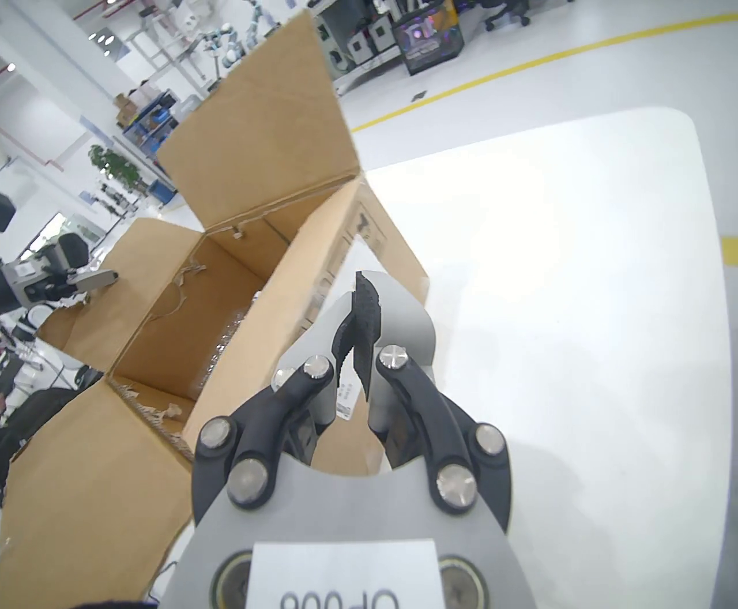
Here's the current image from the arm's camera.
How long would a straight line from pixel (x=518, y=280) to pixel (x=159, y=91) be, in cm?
Best guess: 633.3 centimetres.
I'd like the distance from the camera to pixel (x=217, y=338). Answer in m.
That's 0.418 metres.
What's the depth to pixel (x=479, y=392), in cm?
The camera is 23.9 centimetres from pixel (x=479, y=392).
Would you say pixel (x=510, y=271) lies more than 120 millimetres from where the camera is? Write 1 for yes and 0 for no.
1
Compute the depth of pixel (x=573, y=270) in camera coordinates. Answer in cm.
That's 24.5 centimetres.
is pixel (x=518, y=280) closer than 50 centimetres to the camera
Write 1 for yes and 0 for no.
1
